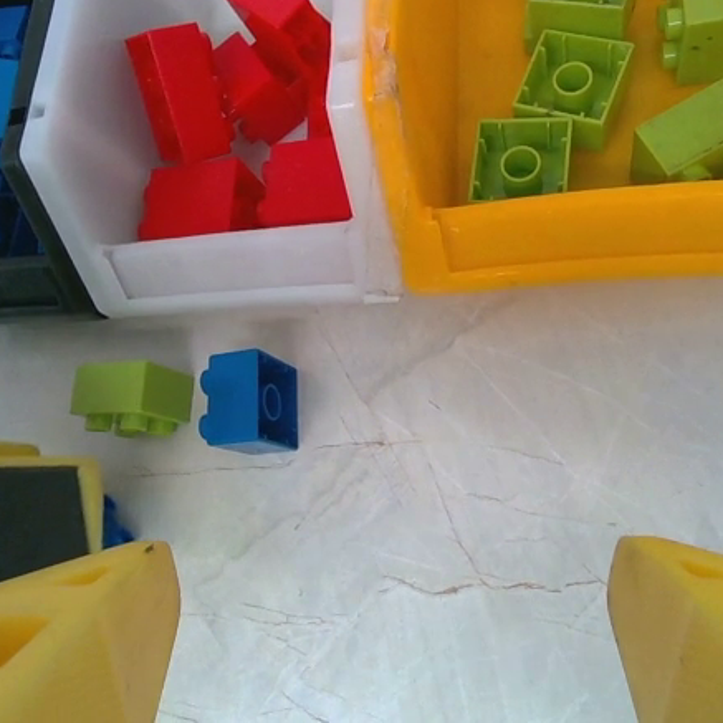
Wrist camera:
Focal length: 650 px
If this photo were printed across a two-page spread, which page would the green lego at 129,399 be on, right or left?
left
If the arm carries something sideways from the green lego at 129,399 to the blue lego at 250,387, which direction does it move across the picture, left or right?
right
